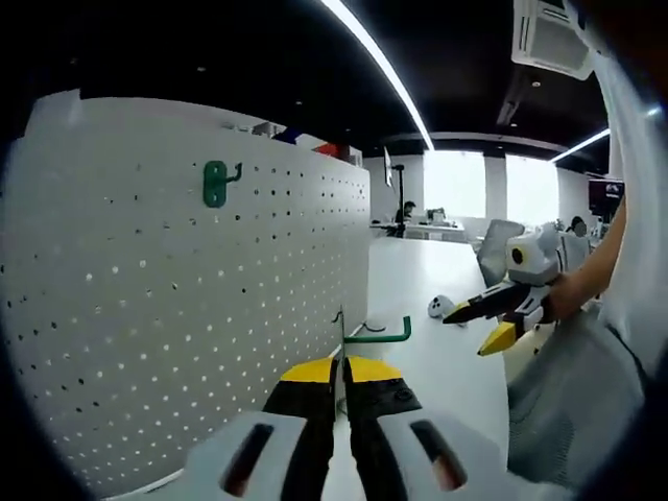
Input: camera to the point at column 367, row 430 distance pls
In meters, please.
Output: 0.049
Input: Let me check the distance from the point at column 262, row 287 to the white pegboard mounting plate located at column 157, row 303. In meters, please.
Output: 0.127
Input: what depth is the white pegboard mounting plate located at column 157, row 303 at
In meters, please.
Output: 0.136
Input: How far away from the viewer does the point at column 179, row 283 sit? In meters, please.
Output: 0.155
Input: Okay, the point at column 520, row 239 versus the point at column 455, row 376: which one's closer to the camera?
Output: point at column 520, row 239
